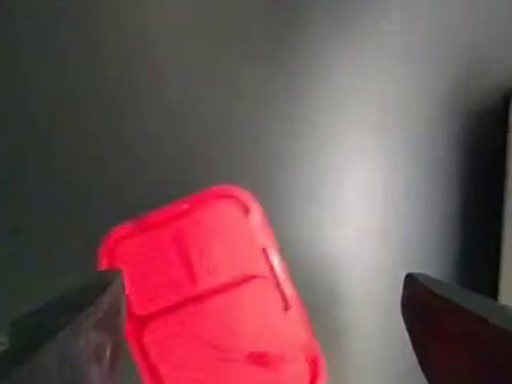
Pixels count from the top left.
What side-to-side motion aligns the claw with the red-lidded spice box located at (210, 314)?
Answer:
Looks like 1.3 centimetres left.
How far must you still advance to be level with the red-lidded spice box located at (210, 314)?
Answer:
0.7 centimetres or so.
